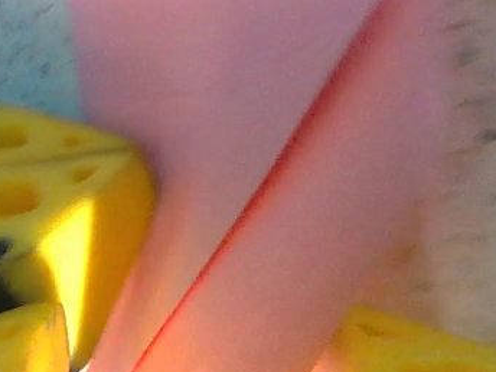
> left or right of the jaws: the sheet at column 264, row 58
Right
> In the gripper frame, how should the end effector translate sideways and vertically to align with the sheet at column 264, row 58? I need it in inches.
0.6 inches right; 1.5 inches up
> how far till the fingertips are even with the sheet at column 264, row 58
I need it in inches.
Roughly 1.1 inches
